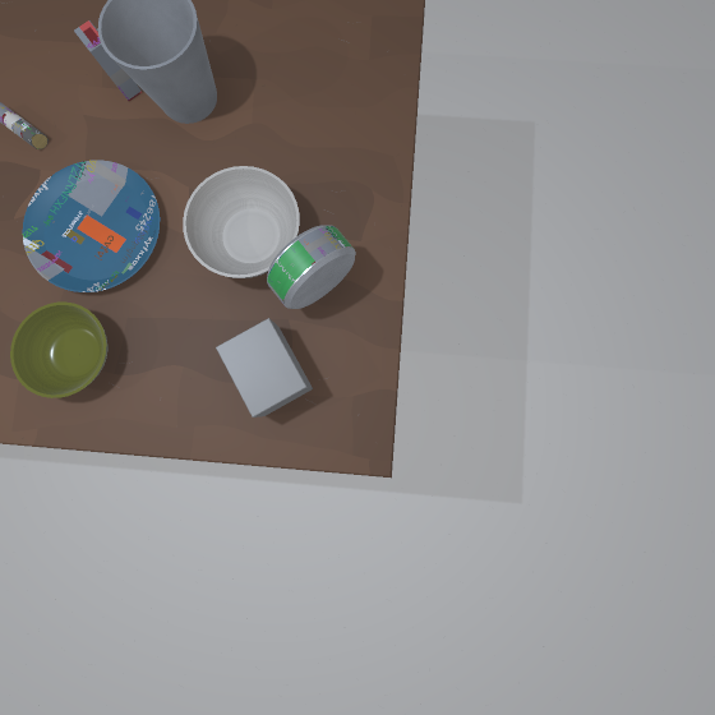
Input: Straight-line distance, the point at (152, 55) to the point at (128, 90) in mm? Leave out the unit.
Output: 47
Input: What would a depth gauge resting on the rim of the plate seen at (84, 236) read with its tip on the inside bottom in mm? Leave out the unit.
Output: 9
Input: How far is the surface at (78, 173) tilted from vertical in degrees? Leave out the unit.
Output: 59
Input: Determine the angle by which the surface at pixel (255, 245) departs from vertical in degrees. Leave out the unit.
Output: 90
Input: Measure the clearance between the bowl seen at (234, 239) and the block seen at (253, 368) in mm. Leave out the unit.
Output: 46
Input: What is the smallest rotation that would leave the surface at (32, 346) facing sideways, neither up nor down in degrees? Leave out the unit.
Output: 37
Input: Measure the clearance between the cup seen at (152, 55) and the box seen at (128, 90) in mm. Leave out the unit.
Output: 12
